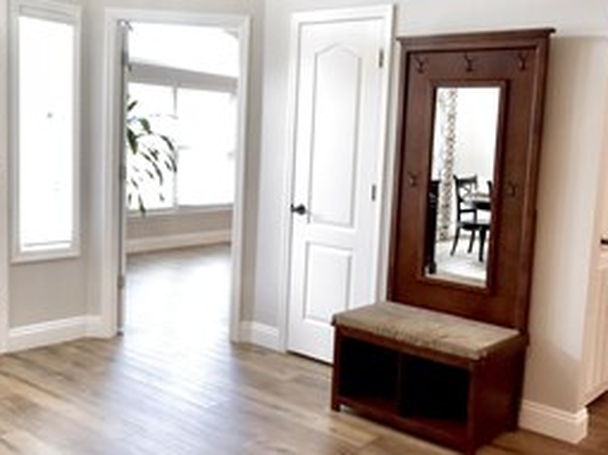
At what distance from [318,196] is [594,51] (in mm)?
1856

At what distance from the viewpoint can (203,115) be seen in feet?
29.6

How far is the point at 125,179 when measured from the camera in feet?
15.4

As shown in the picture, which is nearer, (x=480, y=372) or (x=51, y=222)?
(x=480, y=372)

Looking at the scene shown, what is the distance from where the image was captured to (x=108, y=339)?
4.75 metres

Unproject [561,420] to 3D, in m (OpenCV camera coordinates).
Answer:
(1.30, 0.96, 3.34)

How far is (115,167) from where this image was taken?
461cm

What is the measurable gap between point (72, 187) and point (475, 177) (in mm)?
2640

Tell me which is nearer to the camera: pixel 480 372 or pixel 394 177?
pixel 480 372

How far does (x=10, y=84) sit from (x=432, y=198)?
2611 millimetres

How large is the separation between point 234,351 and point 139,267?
3140 mm

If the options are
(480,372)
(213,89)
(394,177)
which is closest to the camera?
(480,372)

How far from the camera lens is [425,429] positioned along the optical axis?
328 centimetres

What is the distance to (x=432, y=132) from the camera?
11.7ft

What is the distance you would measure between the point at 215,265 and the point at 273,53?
12.1ft

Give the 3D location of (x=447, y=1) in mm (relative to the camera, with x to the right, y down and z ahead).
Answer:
(783, -1229, 3568)

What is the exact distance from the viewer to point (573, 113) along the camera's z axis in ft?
10.4

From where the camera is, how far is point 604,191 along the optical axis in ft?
10.6

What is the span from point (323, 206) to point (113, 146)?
1.46 metres

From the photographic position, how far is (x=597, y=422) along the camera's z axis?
3.56 m

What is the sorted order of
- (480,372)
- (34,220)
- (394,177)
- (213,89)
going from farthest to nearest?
(213,89) > (34,220) > (394,177) > (480,372)

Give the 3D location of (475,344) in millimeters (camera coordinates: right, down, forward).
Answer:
(809, 539, 3120)
